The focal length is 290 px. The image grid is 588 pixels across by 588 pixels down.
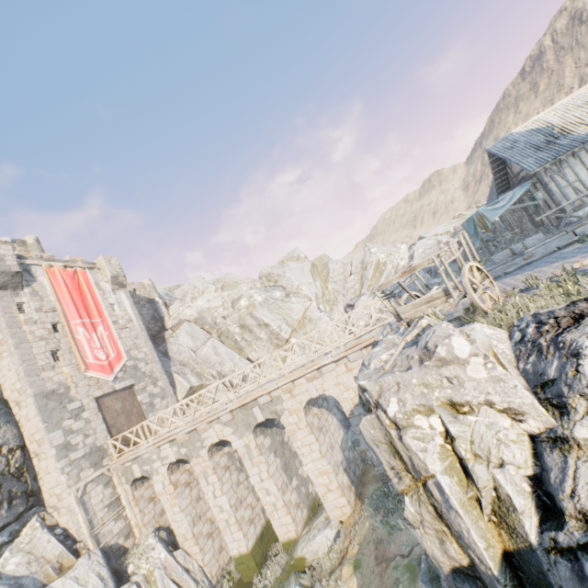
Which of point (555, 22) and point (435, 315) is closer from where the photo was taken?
point (435, 315)

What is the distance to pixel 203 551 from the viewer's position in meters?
15.9

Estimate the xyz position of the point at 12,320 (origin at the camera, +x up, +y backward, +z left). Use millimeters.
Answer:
(-1497, -16812, 16103)

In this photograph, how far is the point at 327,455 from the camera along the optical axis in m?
13.8

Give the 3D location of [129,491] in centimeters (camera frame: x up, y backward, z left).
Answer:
(-1150, -1716, 962)

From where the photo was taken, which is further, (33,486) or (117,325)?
(117,325)

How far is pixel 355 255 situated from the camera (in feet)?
120

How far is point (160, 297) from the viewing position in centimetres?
3203

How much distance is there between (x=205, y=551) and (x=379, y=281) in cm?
2561

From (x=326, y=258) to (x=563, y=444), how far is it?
141 ft

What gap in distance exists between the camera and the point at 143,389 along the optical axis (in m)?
21.9

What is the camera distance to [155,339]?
1139 inches

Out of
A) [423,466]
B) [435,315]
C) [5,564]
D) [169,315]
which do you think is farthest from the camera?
[169,315]

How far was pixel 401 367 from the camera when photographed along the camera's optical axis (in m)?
4.65

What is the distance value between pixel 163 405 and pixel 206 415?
967cm

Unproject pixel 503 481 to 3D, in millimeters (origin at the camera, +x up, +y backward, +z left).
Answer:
(-1938, -3033, -2166)

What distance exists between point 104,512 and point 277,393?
39.6 ft

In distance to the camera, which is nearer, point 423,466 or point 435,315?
point 423,466

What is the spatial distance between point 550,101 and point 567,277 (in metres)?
96.3

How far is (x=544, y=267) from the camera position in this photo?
8.12 metres

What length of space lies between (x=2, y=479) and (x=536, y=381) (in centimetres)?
2173

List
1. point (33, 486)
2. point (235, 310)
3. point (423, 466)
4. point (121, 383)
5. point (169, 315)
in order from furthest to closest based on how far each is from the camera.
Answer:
1. point (235, 310)
2. point (169, 315)
3. point (121, 383)
4. point (33, 486)
5. point (423, 466)

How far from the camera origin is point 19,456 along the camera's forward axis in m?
15.4
